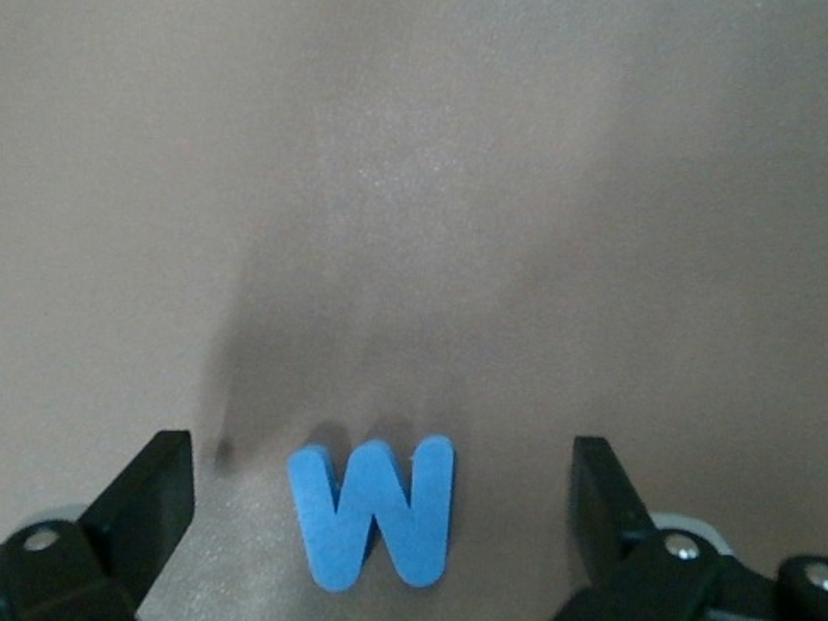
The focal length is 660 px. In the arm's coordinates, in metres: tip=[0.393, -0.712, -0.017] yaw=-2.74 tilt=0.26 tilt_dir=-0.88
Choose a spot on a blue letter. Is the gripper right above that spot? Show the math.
Blue letter: pixel (338, 518)
Spot straight below the gripper: (383, 469)
Gap right in the image ≈ -0.008 m
Gap up in the image ≈ -0.006 m
Image right, in the arm's axes = (cos(yaw), sin(yaw)) = (cos(-2.74), sin(-2.74)) = (-0.920, -0.391)
Image up, in the arm's axes = (-sin(yaw), cos(yaw)) = (0.391, -0.920)
Move = gap right × image right + gap up × image up = -0.008 × (-0.920, -0.391) + (-0.006) × (0.391, -0.920) = (0.005, 0.009) m
Target = tip + move = (0.393, -0.712) + (0.005, 0.009) = (0.398, -0.703) m
Distance to move = √(0.005² + 0.009²) = 0.010 m
Lined up (within 0.02 m)? 0.010 < 0.02, so yes
